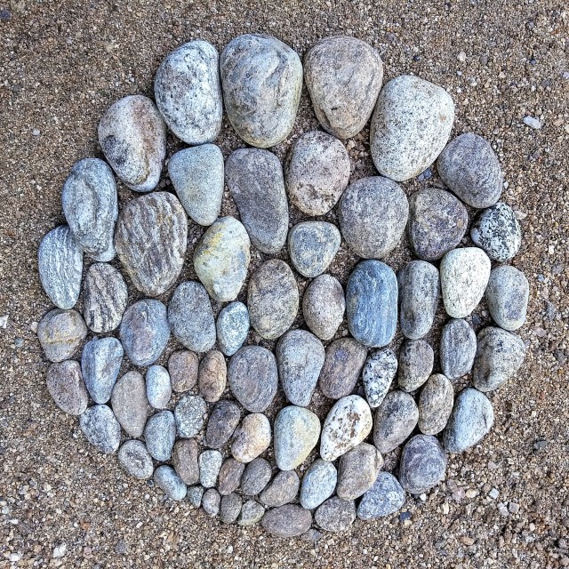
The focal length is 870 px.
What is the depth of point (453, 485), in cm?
87.8
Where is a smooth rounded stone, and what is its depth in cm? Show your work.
Pixel: (260, 88)
Endpoints: (254, 34), (268, 147)
Size in the image = √((268 - 254)² + (147 - 34)²) = 114 px
Actual size ≈ 10.2 cm
Depth = focal length · actual size / size in the image = 870 · 10.2 / 114 = 77.8 cm
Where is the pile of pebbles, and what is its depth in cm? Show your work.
Pixel: (244, 380)
Endpoints: (261, 35), (297, 532)
Size in the image = √((297 - 261)² + (532 - 35)²) = 498 px
Actual size ≈ 47.1 cm
Depth = focal length · actual size / size in the image = 870 · 47.1 / 498 = 82.3 cm
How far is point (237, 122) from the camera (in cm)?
78.5
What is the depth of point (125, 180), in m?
0.782
